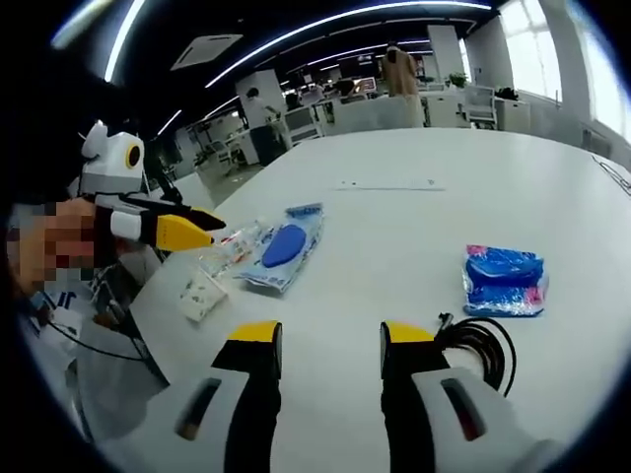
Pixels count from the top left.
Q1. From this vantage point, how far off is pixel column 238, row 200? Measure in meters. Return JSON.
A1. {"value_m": 0.69}

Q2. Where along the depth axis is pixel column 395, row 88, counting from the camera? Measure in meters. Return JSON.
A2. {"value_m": 2.04}

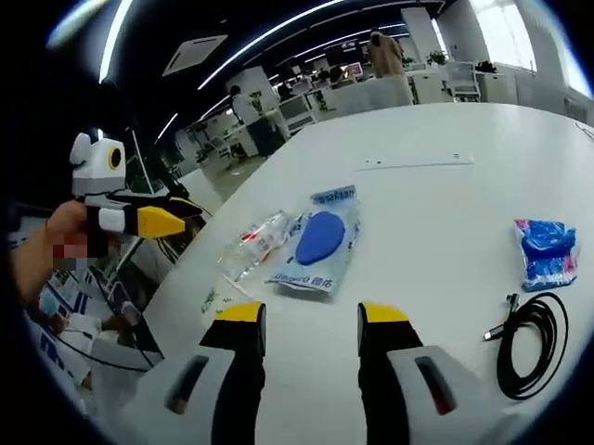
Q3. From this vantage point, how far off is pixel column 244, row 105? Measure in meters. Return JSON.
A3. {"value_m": 3.10}

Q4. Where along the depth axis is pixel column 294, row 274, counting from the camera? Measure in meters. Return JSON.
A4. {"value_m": 0.28}

